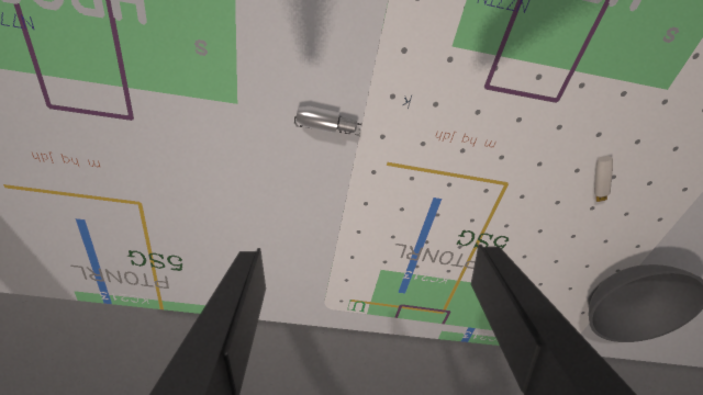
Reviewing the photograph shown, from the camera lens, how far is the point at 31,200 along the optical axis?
31.3cm

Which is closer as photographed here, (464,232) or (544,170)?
(544,170)

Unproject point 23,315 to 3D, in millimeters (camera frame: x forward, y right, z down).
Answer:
(1491, -1314, 473)

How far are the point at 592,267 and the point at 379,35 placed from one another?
0.286m

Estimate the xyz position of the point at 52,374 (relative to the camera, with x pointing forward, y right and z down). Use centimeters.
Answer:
(173.3, -139.5, 82.7)

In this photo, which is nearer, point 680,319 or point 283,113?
point 283,113

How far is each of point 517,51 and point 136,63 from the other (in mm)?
250

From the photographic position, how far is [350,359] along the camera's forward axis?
5.350 feet

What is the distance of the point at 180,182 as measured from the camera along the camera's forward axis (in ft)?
0.988

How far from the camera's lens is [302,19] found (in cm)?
23.2

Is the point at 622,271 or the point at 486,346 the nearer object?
the point at 622,271

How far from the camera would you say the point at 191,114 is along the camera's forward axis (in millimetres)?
268

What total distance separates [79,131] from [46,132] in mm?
25

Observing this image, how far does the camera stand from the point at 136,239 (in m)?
0.336

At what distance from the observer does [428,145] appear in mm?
276

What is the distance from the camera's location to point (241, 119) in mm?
270

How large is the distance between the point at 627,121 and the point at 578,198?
0.221ft
